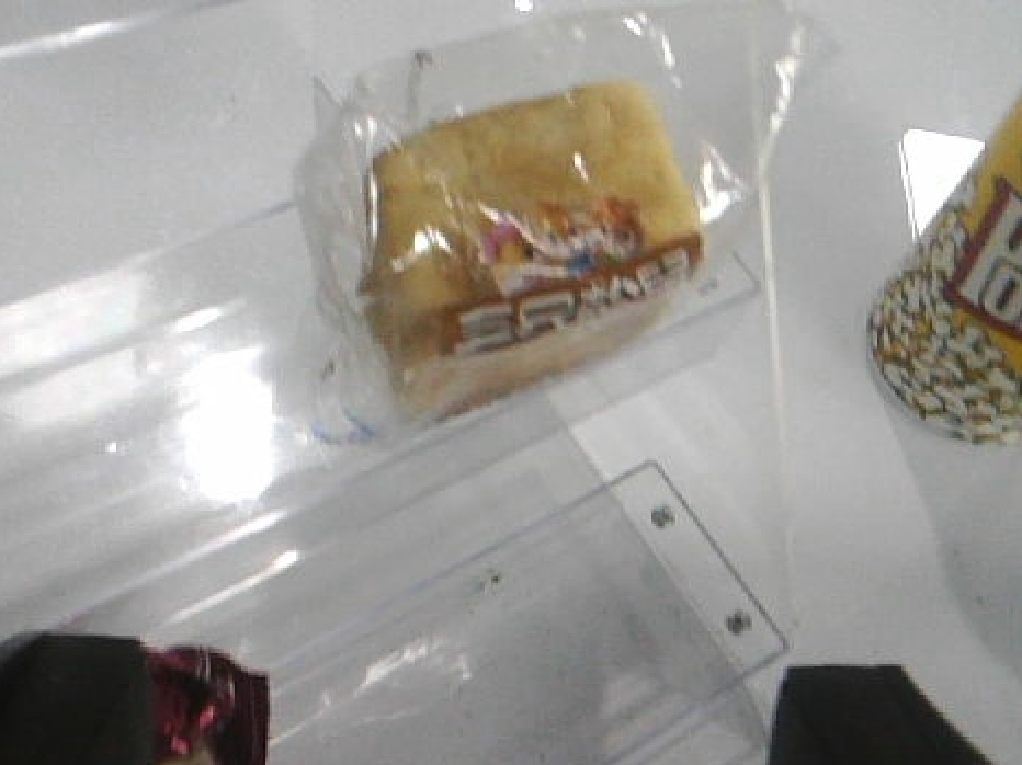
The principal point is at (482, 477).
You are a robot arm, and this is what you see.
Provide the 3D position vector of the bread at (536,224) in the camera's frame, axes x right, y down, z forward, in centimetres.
(1.1, -5.3, 22.7)
